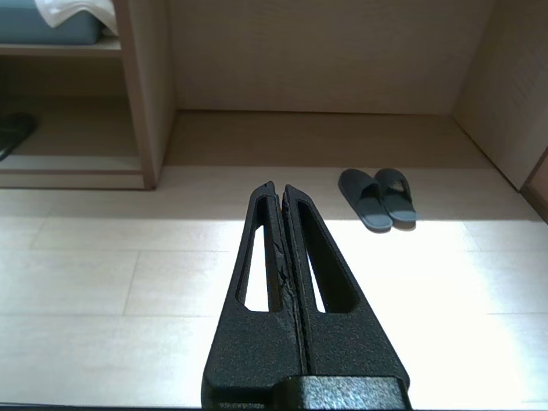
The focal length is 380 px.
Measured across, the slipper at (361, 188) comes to 4.4in.
